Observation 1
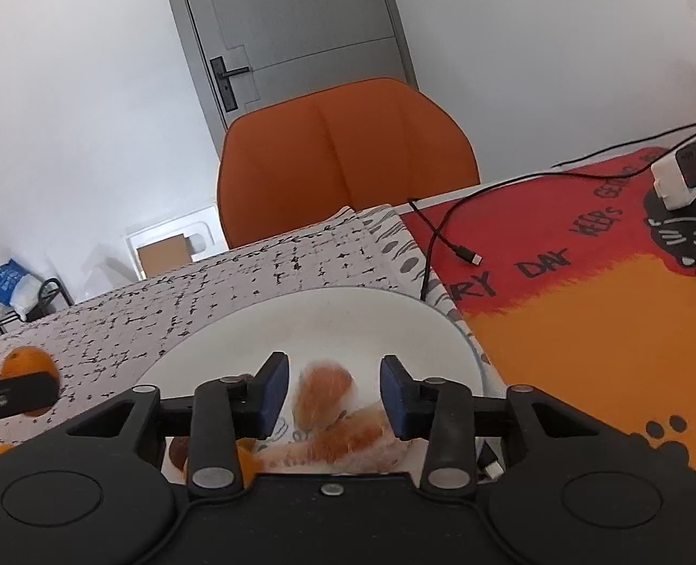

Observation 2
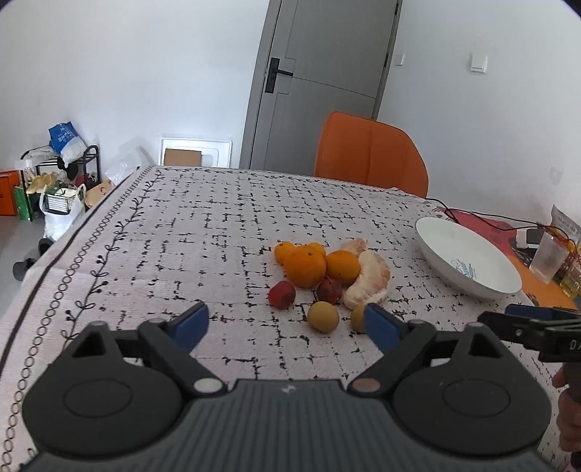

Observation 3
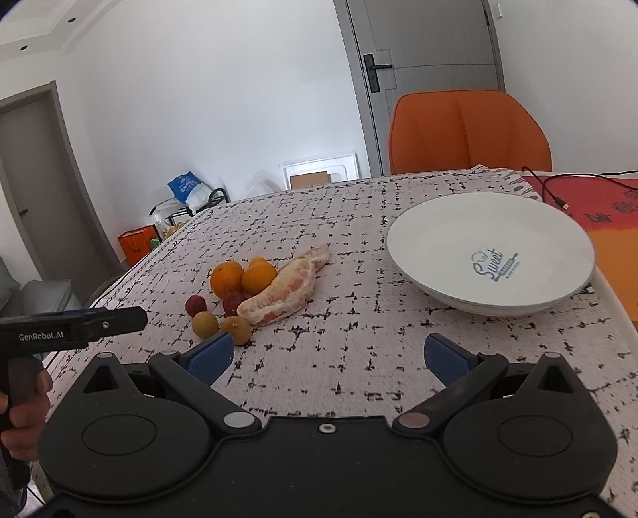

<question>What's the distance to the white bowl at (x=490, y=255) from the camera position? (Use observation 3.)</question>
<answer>0.269 m</answer>
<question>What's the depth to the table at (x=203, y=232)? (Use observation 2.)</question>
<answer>0.309 m</answer>
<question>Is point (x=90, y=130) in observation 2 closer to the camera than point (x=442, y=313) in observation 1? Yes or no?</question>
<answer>No</answer>
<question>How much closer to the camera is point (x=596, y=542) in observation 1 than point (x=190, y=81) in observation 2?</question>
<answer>1.321 m</answer>
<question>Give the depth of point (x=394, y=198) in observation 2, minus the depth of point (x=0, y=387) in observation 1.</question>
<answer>0.471 m</answer>
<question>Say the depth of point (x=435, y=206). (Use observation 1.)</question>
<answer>0.454 m</answer>
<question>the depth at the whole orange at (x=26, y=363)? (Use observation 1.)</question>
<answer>0.157 m</answer>
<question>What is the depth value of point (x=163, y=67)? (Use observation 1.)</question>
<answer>1.333 m</answer>
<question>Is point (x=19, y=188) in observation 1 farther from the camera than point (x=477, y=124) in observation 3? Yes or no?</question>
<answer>Yes</answer>
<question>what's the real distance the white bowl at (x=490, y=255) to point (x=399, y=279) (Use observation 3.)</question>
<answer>0.099 m</answer>
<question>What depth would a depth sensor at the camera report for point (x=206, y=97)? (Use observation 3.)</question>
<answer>1.617 m</answer>
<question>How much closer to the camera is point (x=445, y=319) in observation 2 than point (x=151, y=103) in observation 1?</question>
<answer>1.129 m</answer>
